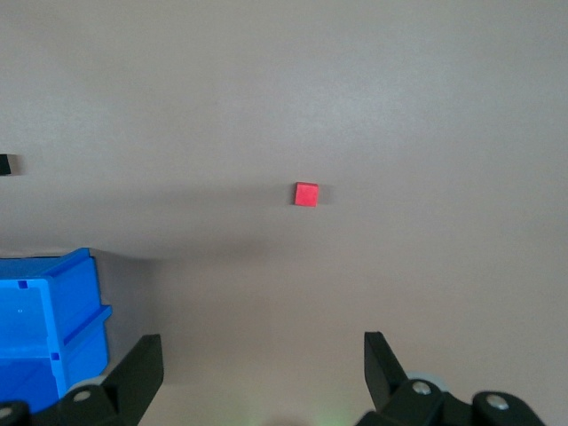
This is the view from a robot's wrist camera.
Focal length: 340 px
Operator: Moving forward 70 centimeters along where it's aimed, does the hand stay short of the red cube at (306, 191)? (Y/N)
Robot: N
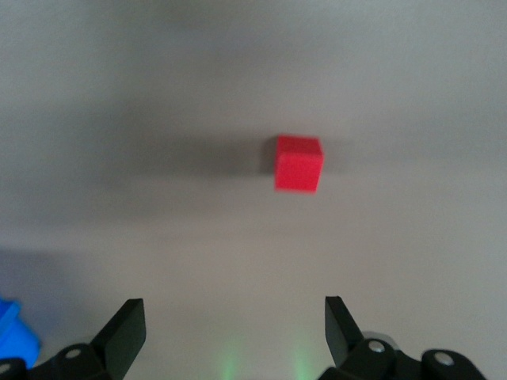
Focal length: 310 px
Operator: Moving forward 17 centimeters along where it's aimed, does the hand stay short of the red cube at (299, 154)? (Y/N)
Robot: N
